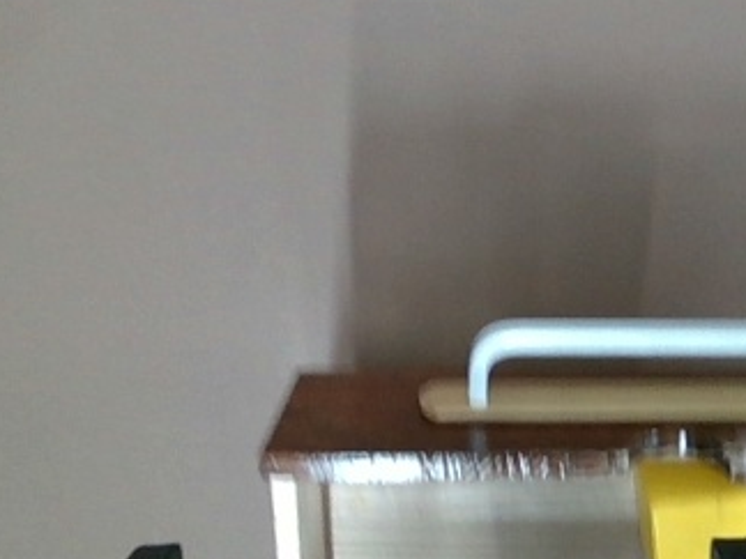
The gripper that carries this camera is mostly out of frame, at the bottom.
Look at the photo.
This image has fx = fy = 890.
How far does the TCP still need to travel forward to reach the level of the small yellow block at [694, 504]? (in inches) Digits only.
8
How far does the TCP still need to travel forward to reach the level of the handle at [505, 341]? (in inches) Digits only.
8
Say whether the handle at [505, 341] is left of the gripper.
No
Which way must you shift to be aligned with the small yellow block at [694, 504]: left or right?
right
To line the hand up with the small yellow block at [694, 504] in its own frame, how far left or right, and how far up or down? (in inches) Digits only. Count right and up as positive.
[3, -3]
